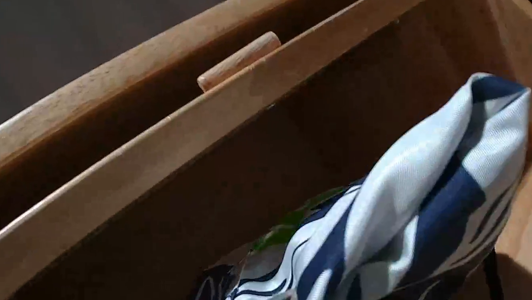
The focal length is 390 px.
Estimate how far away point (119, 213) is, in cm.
13.3
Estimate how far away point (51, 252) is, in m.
0.120
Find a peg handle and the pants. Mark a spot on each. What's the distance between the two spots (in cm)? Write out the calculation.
Peg handle: pixel (237, 67), depth ≈ 16.3 cm
Pants: pixel (413, 195), depth ≈ 11.2 cm
Offset across the image ≈ 8.1 cm
Depth offset = 16.3 − 11.2 = 5.1 cm
Straight-line distance = √(offset across the image² + depth offset²) = √(8.1² + 5.1²) = 9.6 cm
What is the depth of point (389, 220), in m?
0.111
